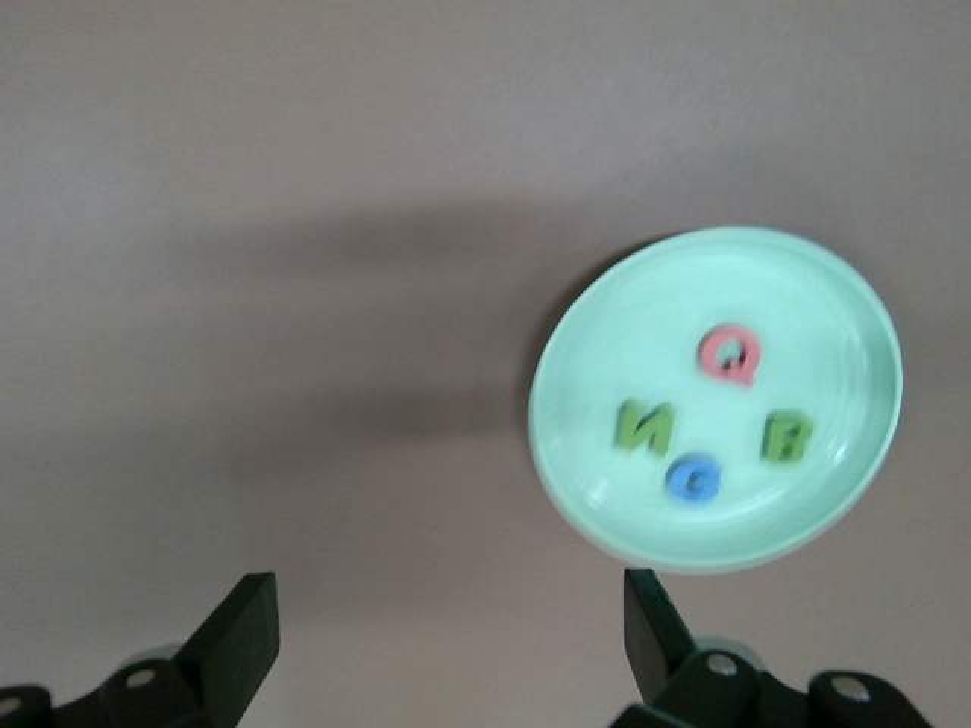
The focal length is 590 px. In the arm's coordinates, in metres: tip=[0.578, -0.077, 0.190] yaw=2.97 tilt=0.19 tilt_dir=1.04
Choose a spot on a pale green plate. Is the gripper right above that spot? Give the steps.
Pale green plate: at (820, 326)
Where the gripper would land: (489, 371)
Offset right in the image ≈ 0.185 m
Offset up in the image ≈ 0.030 m
Image right, in the arm's axes = (cos(yaw), sin(yaw)) = (cos(2.97), sin(2.97)) = (-0.985, 0.171)
Image up, in the arm's axes = (-sin(yaw), cos(yaw)) = (-0.171, -0.985)
Move = offset right · image right + offset up · image up = 0.185 · (-0.985, 0.171) + 0.030 · (-0.171, -0.985) = (-0.187, 0.002) m
New position = tip + move = (0.578, -0.077) + (-0.187, 0.002) = (0.391, -0.075) m
Distance to move = √((-0.187)² + 0.002²) = 0.187 m
Lined up (within 0.02 m)? 0.187 ≥ 0.02, so no
